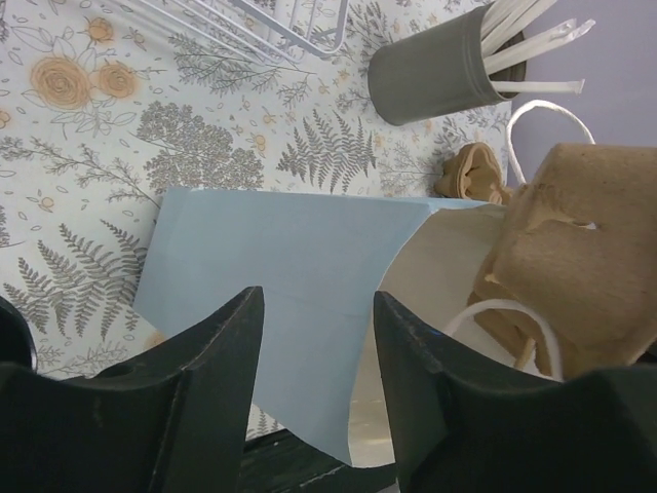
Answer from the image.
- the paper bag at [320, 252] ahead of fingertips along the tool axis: 3.3 centimeters
